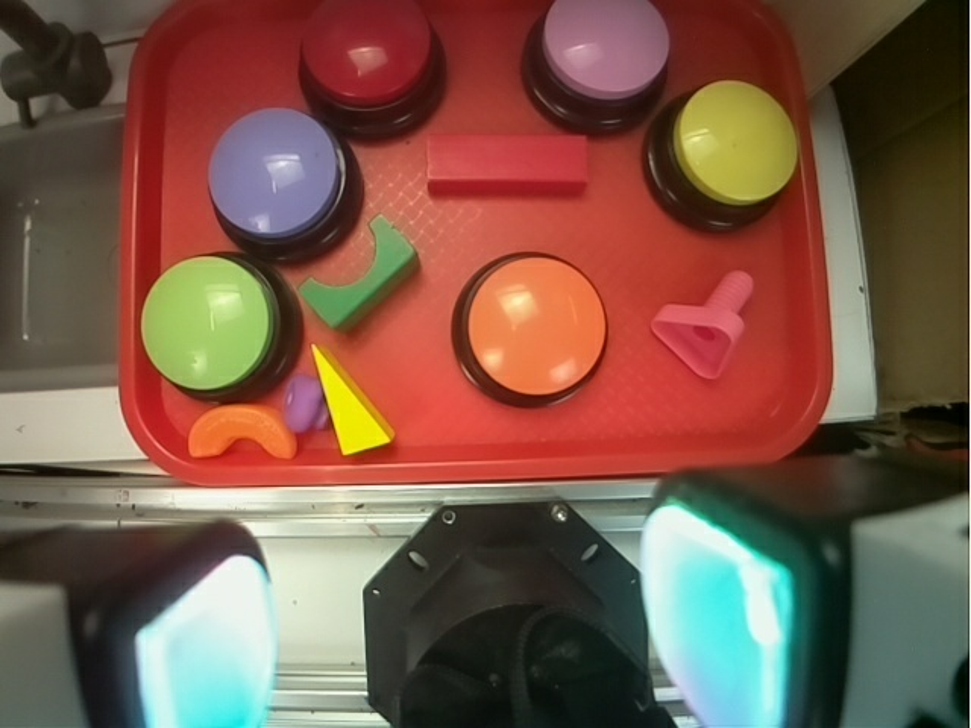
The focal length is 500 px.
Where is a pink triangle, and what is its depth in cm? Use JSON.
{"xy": [698, 332], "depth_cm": 27.5}
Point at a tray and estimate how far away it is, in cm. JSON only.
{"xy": [789, 304], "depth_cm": 29.4}
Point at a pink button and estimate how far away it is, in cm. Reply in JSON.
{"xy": [606, 46], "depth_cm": 27.0}
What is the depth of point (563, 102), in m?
0.28
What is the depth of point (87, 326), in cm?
29.7
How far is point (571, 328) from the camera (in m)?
0.26
